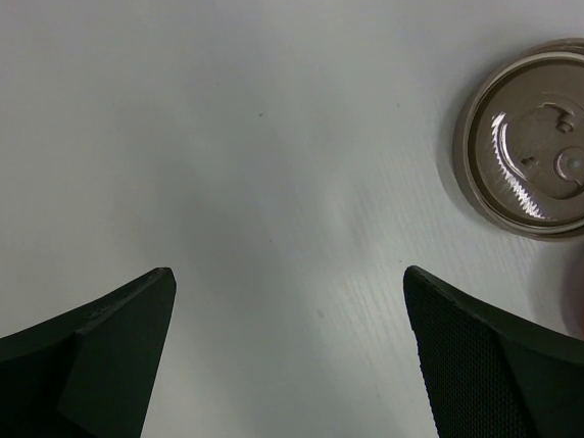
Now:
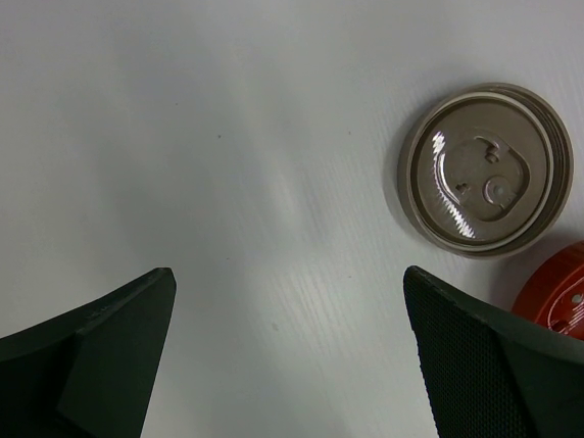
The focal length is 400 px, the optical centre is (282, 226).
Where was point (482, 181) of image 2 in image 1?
[553, 153]
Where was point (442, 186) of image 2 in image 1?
[505, 160]
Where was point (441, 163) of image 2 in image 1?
[503, 136]
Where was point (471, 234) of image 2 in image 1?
[539, 214]
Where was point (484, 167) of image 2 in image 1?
[555, 138]
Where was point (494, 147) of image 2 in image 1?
[568, 114]
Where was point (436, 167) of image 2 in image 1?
[497, 141]
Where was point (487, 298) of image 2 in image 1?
[561, 287]
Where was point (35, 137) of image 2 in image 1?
[84, 124]
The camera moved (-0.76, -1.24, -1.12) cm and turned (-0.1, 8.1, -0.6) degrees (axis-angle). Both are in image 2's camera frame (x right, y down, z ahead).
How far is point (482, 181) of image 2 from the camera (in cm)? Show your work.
In image 1: (553, 153)
Lens distortion: small
Without the rotation = (553, 153) rotated by (0.1, -8.1, 0.6) degrees = (478, 160)
Disparity in y = 160 − 181 = -21 px
Pixels from centre = 160 − 226 = -66 px
Depth = (focal length × move down − pixels from centre × move ahead) / disparity = (400 × (-1.24) − (-66) × (-1.12)) / (-21) = (-496 − 73.92) / (-21) = -569.92 / (-21) = 27.1 cm
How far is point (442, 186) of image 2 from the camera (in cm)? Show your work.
In image 1: (505, 160)
Lens distortion: small
Without the rotation = (505, 160) rotated by (0.1, -8.1, 0.6) degrees = (437, 165)
Disparity in y = 165 − 186 = -21 px
Pixels from centre = 165 − 226 = -61 px
Depth = (focal length × move down − pixels from centre × move ahead) / disparity = (400 × (-1.24) − (-61) × (-1.12)) / (-21) = (-496 − 68.32) / (-21) = -564.32 / (-21) = 26.9 cm
